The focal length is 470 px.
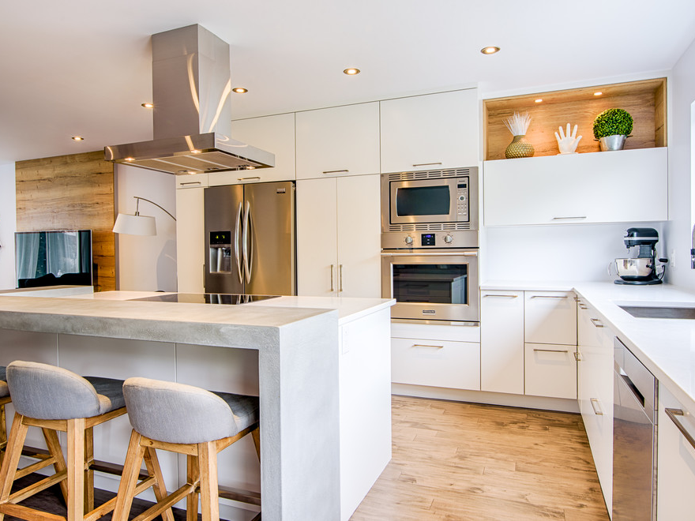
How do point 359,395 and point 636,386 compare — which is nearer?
point 636,386

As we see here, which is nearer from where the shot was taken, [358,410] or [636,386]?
[636,386]

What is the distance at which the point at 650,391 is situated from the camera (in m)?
1.21

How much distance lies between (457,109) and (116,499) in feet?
10.1

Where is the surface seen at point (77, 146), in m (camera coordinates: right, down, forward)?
(-3.01, -1.27, 5.25)

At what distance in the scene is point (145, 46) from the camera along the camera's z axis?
270 centimetres

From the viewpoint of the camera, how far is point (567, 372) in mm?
3206

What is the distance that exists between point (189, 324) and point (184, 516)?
1.02 metres

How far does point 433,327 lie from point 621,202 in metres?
1.55

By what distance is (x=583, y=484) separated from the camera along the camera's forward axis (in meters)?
2.27

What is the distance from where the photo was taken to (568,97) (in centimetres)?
356

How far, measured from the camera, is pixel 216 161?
2620mm

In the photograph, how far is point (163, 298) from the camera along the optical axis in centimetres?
247

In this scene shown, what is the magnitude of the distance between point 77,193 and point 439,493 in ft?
17.8

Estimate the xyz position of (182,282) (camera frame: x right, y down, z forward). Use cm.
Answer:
(-152, 20, 433)

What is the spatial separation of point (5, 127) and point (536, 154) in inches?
188

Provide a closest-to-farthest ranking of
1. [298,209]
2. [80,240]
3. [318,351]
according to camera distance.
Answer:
[318,351], [298,209], [80,240]

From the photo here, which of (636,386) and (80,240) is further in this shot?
(80,240)

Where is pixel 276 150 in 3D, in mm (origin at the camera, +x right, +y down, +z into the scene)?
(-595, -925, 3964)

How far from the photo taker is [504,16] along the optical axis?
2426 mm

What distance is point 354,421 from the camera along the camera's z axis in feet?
6.60

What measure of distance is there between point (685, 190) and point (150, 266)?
5054 millimetres

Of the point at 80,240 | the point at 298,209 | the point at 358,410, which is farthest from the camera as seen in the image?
the point at 80,240
